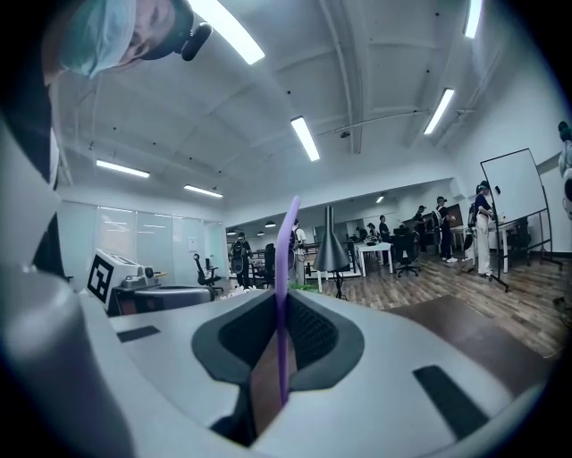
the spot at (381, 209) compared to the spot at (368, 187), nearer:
The spot at (368, 187)
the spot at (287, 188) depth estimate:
13.9 feet
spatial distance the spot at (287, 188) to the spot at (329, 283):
10.0 feet
